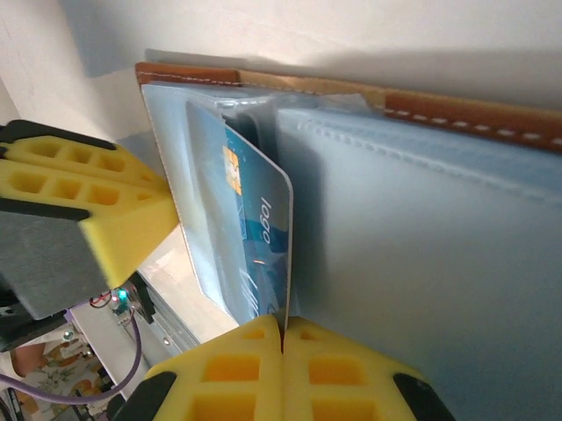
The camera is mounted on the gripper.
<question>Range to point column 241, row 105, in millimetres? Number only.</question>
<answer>77</answer>
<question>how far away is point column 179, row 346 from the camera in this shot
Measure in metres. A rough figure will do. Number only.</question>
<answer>0.34</answer>
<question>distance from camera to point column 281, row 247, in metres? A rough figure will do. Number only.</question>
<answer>0.08</answer>
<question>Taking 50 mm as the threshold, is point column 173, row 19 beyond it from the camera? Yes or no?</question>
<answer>Yes</answer>
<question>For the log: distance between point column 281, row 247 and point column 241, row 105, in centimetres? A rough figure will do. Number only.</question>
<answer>3</answer>
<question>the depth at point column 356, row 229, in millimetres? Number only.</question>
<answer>69</answer>
